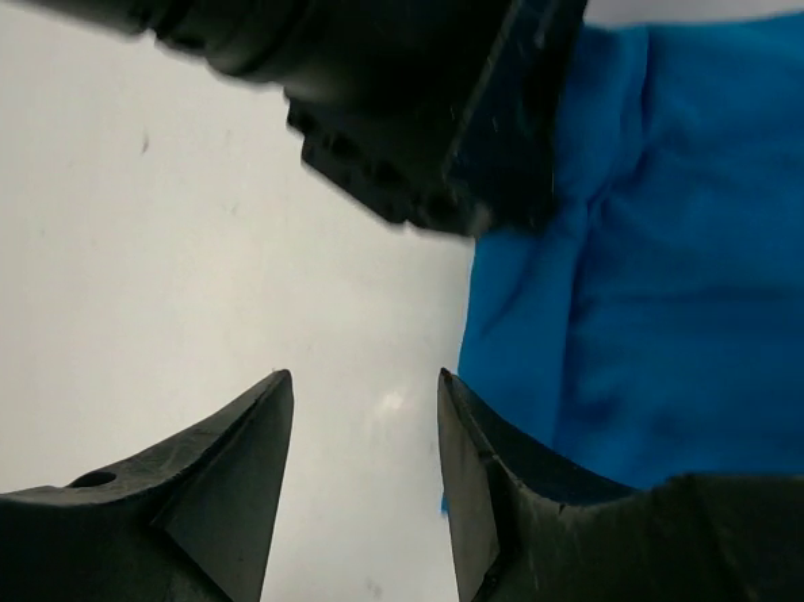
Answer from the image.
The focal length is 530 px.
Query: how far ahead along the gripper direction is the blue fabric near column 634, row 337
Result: Approx. 4.4 centimetres.
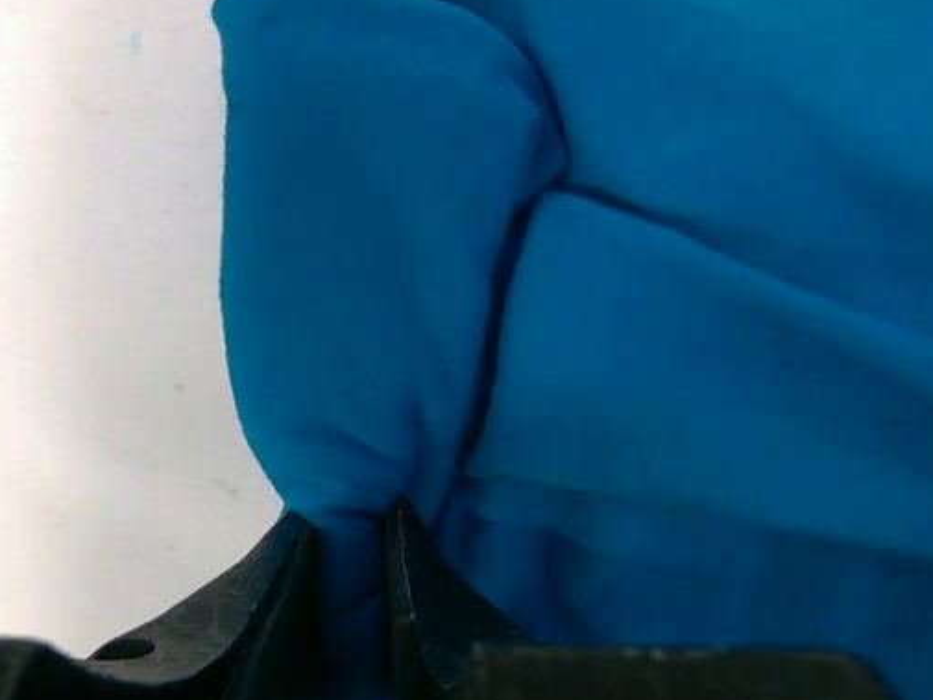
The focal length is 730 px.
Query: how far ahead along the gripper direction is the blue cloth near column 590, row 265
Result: Approx. 1.3 centimetres.
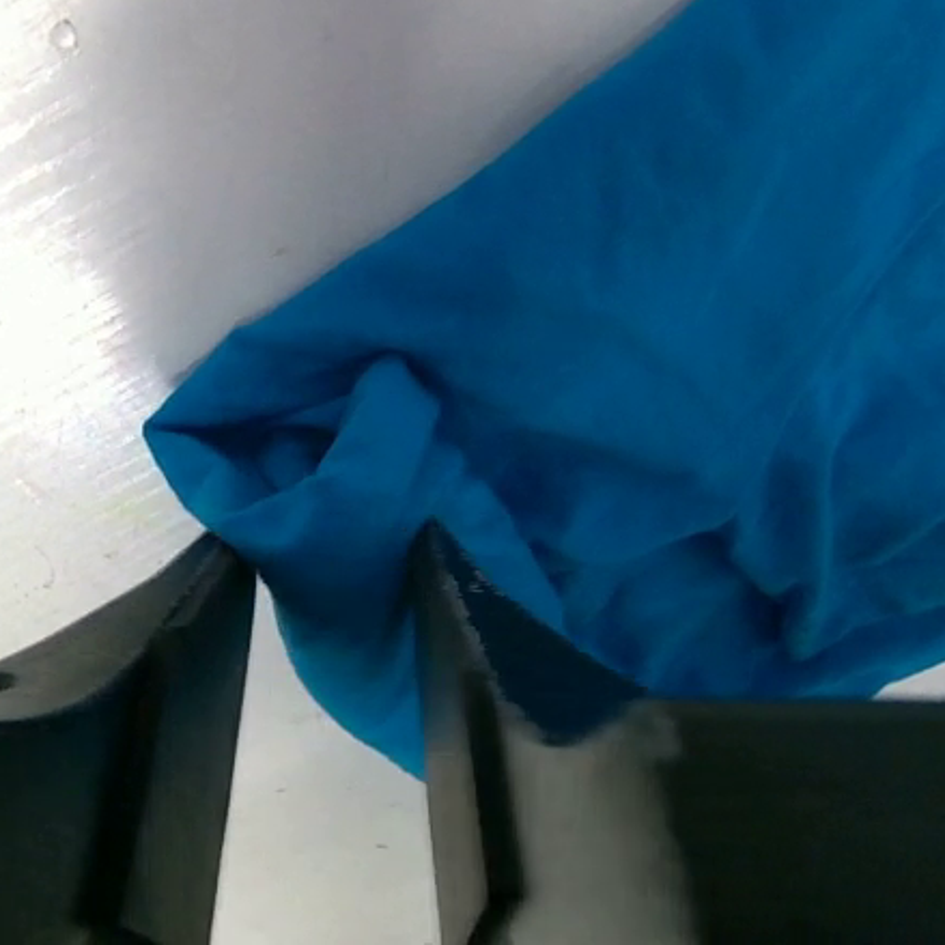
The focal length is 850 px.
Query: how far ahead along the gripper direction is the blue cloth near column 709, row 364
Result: Approx. 2.8 centimetres.
